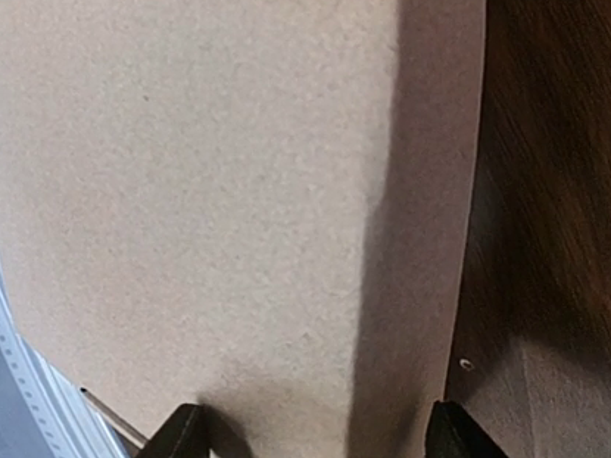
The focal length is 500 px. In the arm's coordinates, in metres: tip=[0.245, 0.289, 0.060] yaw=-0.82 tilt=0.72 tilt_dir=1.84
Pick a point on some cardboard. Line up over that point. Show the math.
Cardboard: at (230, 5)
Spot straight below the gripper: (318, 431)
Offset right in the picture ≈ -0.003 m
Offset up in the picture ≈ 0.081 m
Picture right, in the arm's axes = (cos(yaw), sin(yaw)) = (cos(-0.82), sin(-0.82)) = (0.682, -0.731)
Picture up, in the arm's axes = (-sin(yaw), cos(yaw)) = (0.731, 0.682)
Move = offset right × picture right + offset up × picture up = -0.003 × (0.682, -0.731) + 0.081 × (0.731, 0.682) = (0.057, 0.057) m
Target = tip + move = (0.245, 0.289) + (0.057, 0.057) = (0.302, 0.346) m
Length of the move = √(0.057² + 0.057²) = 0.081 m
Lined up before moving (within 0.02 m)? 0.081 ≥ 0.02, so no
